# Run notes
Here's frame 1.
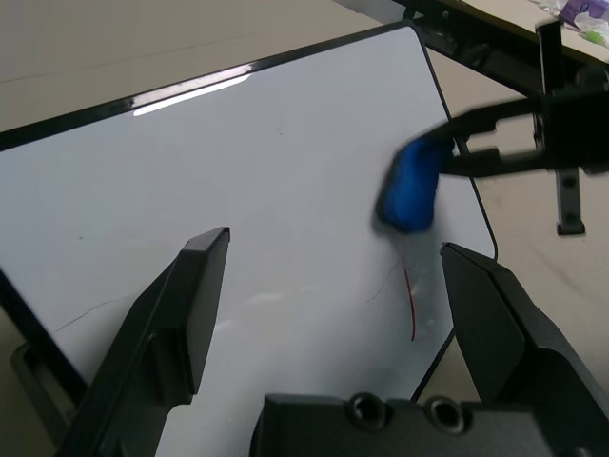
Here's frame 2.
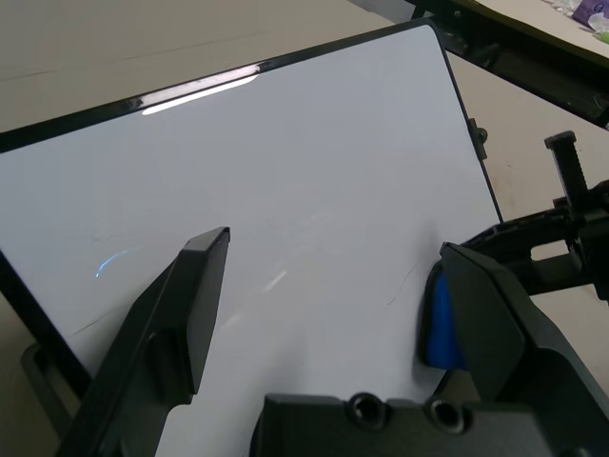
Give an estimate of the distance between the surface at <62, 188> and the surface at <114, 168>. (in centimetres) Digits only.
1.4

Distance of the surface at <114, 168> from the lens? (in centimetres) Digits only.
9.9

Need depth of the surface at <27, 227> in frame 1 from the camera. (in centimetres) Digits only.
9.1

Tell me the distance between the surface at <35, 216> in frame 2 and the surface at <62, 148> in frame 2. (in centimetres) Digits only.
1.8

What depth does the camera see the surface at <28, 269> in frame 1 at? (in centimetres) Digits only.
9.0

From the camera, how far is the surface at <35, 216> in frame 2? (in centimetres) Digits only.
8.7

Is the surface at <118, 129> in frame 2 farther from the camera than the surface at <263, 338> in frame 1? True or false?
False

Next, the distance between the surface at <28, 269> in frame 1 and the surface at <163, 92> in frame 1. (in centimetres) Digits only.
6.3

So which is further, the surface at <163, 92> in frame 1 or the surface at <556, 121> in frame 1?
surface at <556, 121> in frame 1

